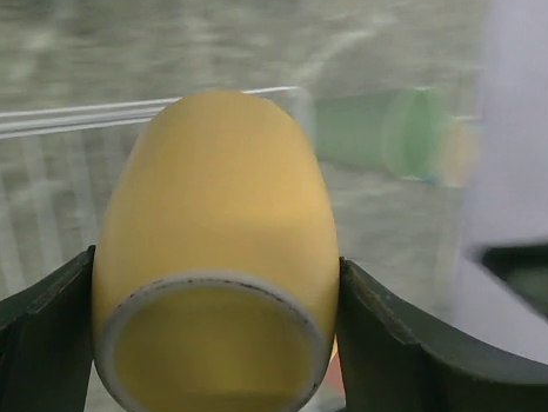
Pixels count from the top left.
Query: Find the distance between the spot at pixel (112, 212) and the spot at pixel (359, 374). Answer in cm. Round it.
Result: Looks like 8 cm.
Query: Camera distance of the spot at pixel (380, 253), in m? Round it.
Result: The spot at pixel (380, 253) sits about 0.68 m away.
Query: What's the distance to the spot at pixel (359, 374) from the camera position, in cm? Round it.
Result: Somewhere near 12 cm.
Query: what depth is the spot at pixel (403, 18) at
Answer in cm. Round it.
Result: Depth: 62 cm.
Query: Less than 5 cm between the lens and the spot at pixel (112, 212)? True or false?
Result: false
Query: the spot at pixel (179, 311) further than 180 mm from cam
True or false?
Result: false
